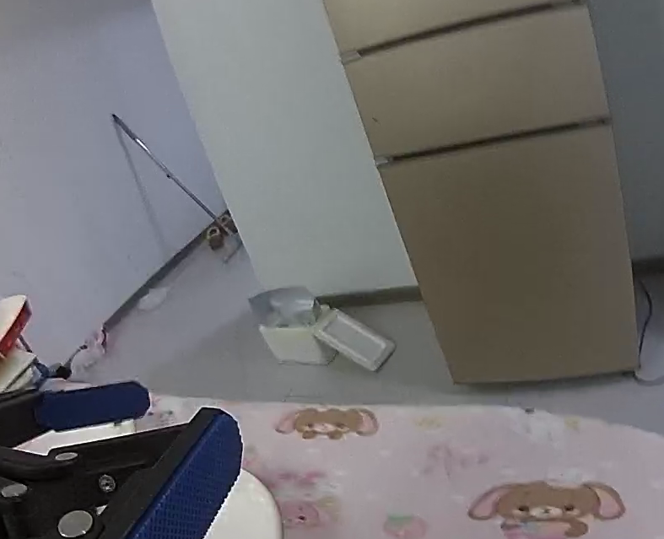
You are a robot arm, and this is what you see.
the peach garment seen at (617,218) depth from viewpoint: Not visible
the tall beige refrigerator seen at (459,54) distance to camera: 0.94 m
